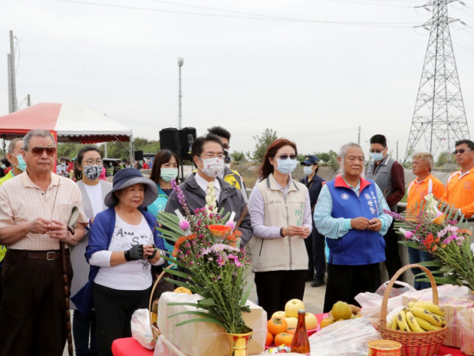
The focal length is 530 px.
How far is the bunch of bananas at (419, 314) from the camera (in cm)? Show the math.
Edges: (386, 319), (444, 315)
Actual size ≈ 29.3 cm
Size in pixels = √((444 - 386)² + (319 - 315)²) = 58 px
Depth = focal length × actual size / size in pixels = 530 × 29.3 / 58 = 267.7 cm
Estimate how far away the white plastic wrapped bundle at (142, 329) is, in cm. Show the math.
Edges: (140, 308), (148, 349)
Actual size ≈ 22.9 cm
Size in pixels = √((148 - 140)² + (349 - 308)²) = 42 px
Depth = focal length × actual size / size in pixels = 530 × 22.9 / 42 = 289.0 cm
